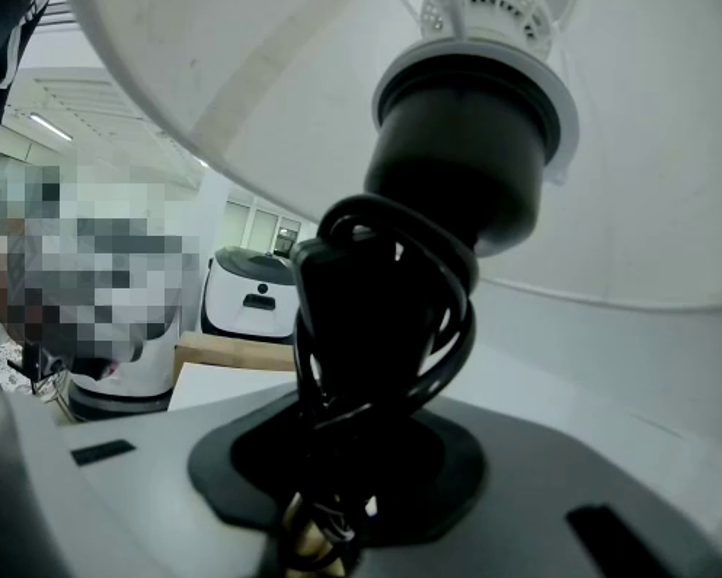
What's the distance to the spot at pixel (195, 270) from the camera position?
Around 49.3 inches.
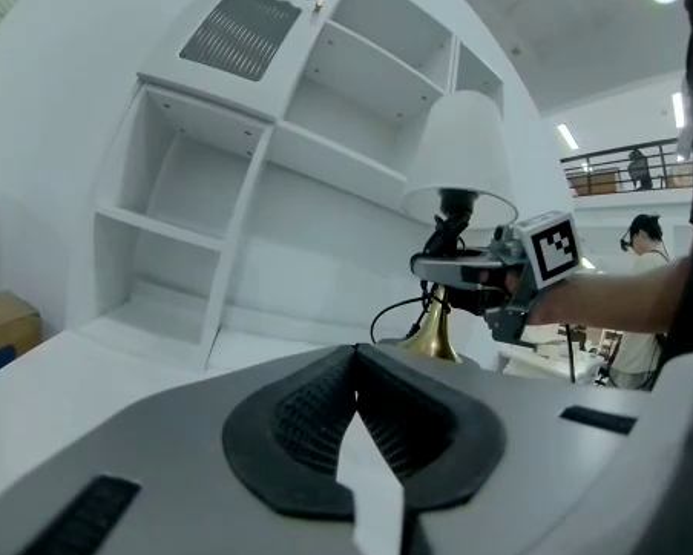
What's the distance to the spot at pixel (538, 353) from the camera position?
Around 44.6 inches.
